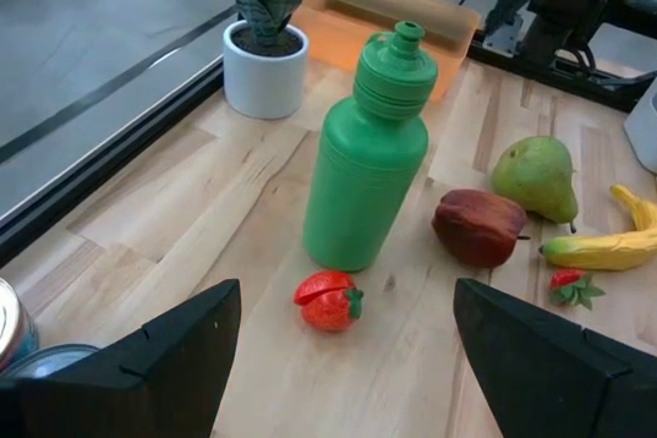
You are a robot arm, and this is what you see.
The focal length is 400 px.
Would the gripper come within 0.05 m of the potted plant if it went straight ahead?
No.
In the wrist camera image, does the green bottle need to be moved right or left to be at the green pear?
right
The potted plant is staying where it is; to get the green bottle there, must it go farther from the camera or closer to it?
farther
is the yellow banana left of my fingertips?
No.
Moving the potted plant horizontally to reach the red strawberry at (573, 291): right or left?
right
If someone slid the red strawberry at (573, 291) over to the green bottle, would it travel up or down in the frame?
up
